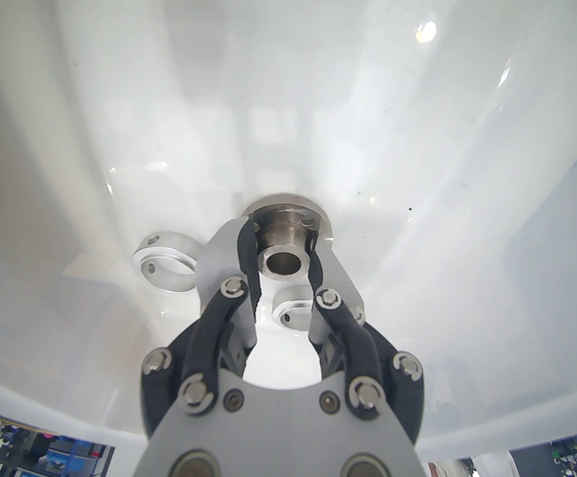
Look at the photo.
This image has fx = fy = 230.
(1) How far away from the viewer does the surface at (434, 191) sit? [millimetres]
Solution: The surface at (434, 191) appears at a camera distance of 117mm.
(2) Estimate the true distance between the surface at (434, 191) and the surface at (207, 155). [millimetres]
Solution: Measured in 3D, the distance from the surface at (434, 191) to the surface at (207, 155) is 116mm.
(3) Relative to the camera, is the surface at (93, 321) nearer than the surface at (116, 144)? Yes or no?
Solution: No.
